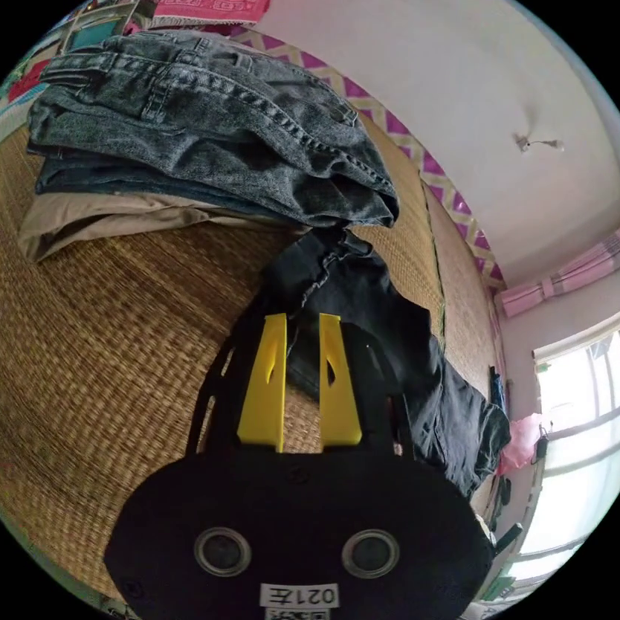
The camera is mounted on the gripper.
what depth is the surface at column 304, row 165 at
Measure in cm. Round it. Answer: 23cm
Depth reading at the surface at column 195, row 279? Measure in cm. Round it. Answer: 25cm
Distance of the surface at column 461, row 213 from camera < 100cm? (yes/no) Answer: No
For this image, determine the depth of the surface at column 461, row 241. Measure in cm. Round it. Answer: 197cm
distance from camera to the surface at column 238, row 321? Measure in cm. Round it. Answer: 26cm
